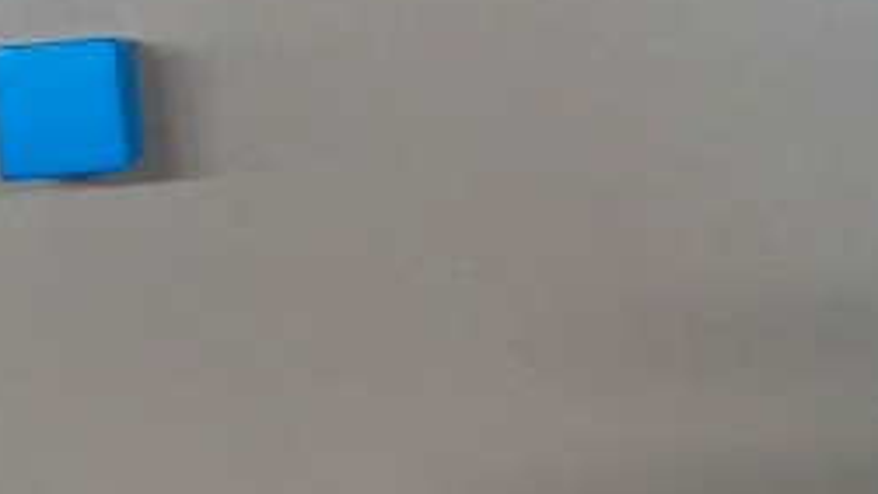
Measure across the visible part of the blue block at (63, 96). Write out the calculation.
Actual span ≈ 4.9 cm
Endpoints: (60, 44), (70, 177)
Span in pixels = √((70 − 60)² + (177 − 44)²) = 133 px
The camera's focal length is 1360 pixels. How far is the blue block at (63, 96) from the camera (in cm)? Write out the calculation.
Distance = focal length × actual span / span in pixels = 1360 × 4.9 / 133 = 50.1 cm
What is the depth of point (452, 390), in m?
0.568
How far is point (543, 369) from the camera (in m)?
0.566
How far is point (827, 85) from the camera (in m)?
0.546
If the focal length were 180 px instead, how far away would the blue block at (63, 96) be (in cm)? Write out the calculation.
Distance = focal length × actual span / span in pixels = 180 × 4.9 / 133 = 6.6 cm
